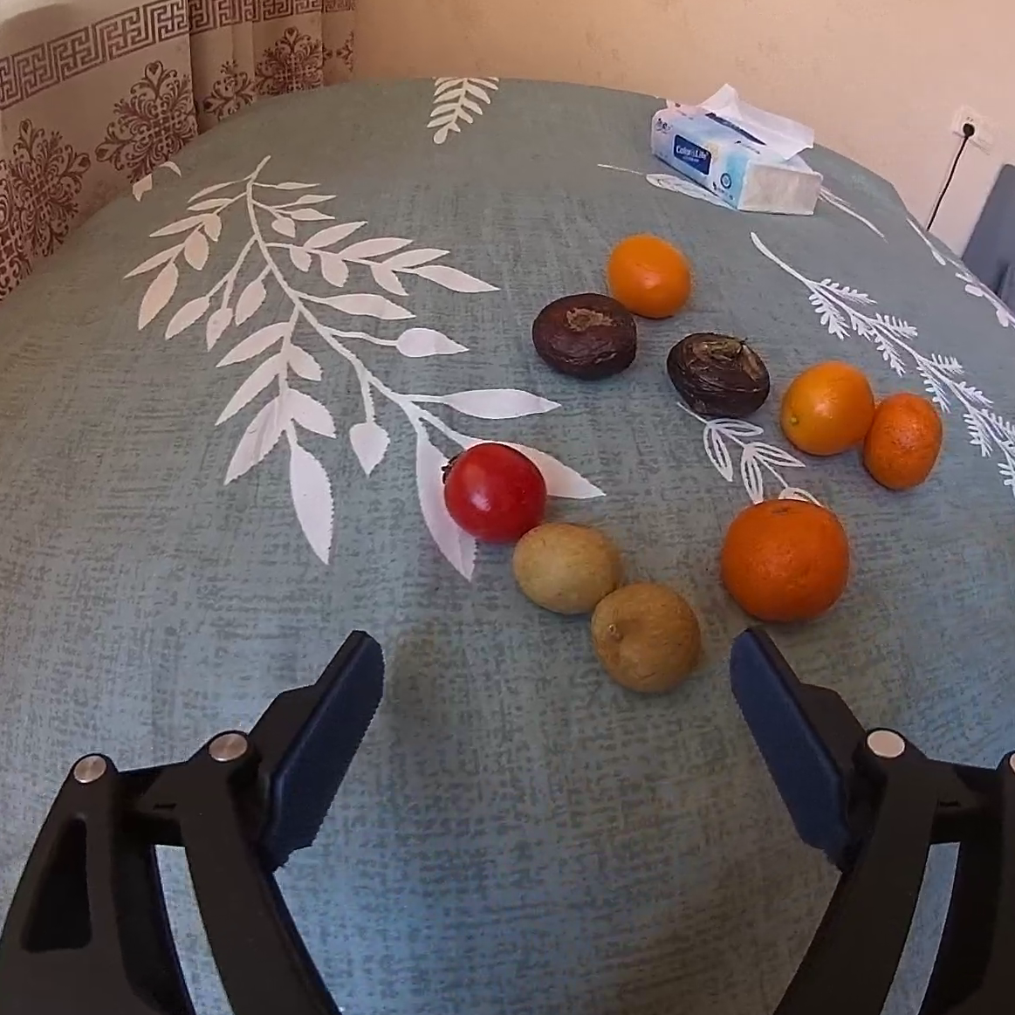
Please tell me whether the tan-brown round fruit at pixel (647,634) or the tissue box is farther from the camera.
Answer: the tissue box
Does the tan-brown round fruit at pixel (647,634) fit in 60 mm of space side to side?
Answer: yes
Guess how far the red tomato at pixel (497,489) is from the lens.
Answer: approximately 146 mm
